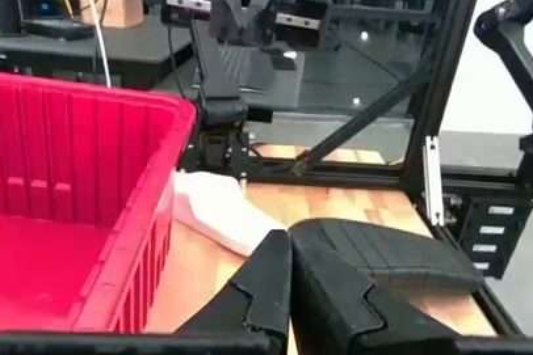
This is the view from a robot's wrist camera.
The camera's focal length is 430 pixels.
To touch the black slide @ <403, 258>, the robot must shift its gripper 7.0 inches right, 8.3 inches down and 13.6 inches forward.
